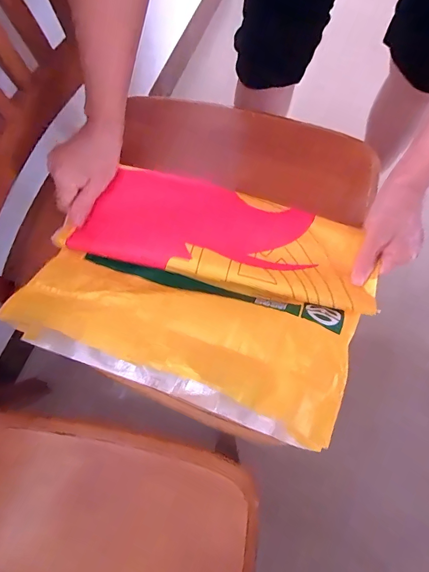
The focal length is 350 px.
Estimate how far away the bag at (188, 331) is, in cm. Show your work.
Edges: (18, 233), (348, 346)
True size ≈ 40.3 cm
Size in the image = √((348 - 18)² + (346 - 233)²) = 349 px
Depth = focal length × true size / size in the image = 350 × 40.3 / 349 = 40.4 cm
